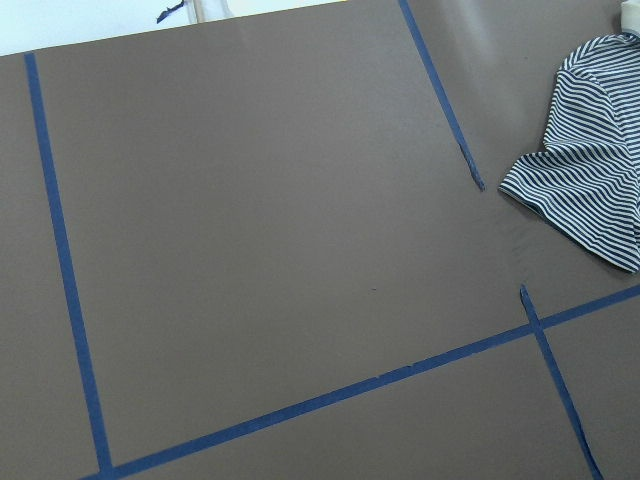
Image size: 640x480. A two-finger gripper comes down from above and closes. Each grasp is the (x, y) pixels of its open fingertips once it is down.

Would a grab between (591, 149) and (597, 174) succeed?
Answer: No

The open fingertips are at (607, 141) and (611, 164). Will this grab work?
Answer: No

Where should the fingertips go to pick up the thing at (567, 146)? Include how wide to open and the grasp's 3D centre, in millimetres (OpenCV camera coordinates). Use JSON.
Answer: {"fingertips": [[567, 134], [578, 163]], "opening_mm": 35, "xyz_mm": [276, -103, 508]}

